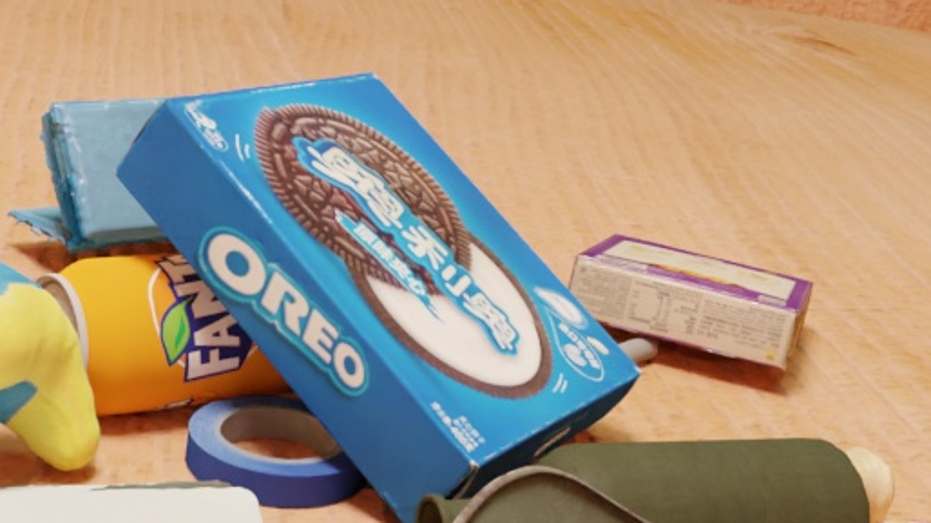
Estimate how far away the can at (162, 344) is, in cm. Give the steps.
Edges: (39, 279), (285, 389)
Physical size: about 13.9 cm
Apparent size = sqrt((285 - 39)^2 + (389 - 279)^2) = 269 px
Focal length: about 1660 px
Depth = focal length * physical size / apparent size = 1660 * 13.9 / 269 = 85.8 cm
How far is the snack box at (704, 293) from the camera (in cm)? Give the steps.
Edges: (571, 272), (800, 326)
Physical size: about 15.5 cm
Apparent size = sqrt((800 - 571)^2 + (326 - 272)^2) = 235 px
Depth = focal length * physical size / apparent size = 1660 * 15.5 / 235 = 109.5 cm
